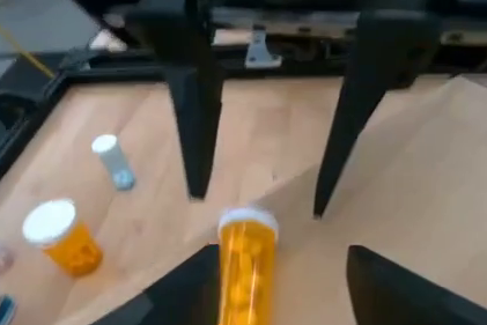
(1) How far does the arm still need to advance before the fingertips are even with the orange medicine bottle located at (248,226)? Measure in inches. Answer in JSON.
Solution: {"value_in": 1.9}
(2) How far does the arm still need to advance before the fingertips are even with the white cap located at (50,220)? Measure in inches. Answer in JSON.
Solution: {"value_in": 7.5}
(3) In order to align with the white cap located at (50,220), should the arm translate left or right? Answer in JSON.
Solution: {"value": "left"}
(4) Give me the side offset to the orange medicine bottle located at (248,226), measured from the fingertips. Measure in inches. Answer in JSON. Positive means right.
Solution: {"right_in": -0.4}
